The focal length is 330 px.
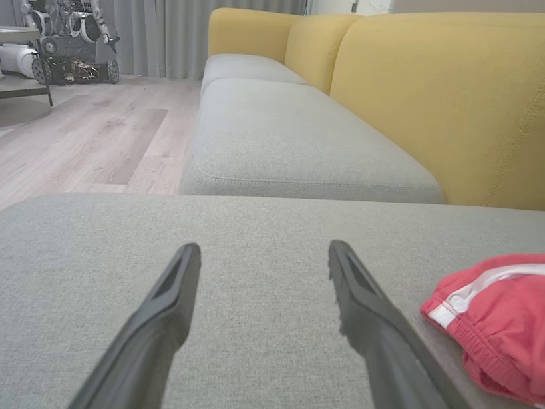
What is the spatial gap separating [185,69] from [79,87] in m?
1.20

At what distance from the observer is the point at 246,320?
26.2cm

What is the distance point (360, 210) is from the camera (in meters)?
0.47

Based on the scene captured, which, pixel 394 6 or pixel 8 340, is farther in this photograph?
pixel 394 6

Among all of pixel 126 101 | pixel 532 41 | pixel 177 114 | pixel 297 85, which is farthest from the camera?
pixel 126 101

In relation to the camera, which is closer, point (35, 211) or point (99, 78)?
point (35, 211)

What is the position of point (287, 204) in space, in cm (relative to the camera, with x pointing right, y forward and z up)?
(2.1, 46.8, 0.0)

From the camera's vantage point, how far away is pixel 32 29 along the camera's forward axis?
1782mm

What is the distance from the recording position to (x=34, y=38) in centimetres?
179.4

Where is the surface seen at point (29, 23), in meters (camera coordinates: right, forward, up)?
(-2.158, 2.824, 1.613)

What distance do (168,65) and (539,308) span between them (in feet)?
12.76

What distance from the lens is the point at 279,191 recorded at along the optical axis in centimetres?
63.4

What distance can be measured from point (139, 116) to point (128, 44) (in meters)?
1.77

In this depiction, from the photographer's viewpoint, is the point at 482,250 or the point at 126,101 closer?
the point at 482,250

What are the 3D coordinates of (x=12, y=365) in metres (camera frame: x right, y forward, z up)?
(-0.183, 0.210, -0.113)

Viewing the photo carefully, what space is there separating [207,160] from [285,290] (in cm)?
43.0

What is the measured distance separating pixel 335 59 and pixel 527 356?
163.3 cm

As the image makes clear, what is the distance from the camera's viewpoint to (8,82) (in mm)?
2650

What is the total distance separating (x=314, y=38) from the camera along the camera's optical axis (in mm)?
1892

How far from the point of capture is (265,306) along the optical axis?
278 millimetres

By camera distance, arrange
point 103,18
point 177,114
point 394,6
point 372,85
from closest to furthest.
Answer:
point 372,85 < point 394,6 < point 177,114 < point 103,18

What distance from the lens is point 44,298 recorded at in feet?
0.87

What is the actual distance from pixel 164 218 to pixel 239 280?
0.495ft
